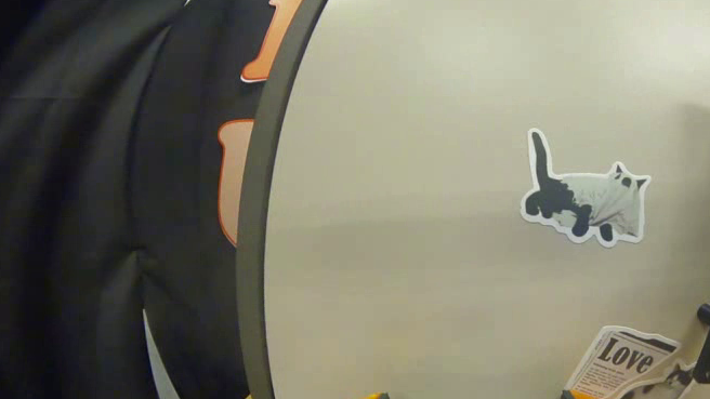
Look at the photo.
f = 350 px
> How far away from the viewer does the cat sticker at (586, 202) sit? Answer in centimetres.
About 11.2 centimetres from the camera.
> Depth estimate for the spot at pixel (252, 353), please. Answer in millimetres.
Its depth is about 157 millimetres.
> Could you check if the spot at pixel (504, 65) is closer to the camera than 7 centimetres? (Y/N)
N
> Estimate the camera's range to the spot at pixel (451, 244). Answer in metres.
Depth: 0.131 metres.
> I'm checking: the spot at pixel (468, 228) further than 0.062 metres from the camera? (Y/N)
Y
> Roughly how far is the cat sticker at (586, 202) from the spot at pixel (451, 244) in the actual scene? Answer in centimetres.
They're about 5.8 centimetres apart.
